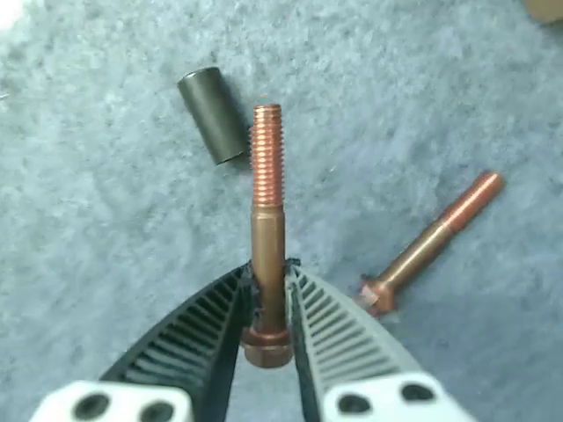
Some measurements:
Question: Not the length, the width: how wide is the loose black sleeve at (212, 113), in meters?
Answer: 0.016 m

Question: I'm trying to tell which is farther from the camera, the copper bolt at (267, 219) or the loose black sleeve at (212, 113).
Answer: the loose black sleeve

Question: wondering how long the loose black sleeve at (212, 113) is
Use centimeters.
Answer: 3.4 cm

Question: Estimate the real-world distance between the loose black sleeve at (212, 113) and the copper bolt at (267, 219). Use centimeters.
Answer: 5.8 cm

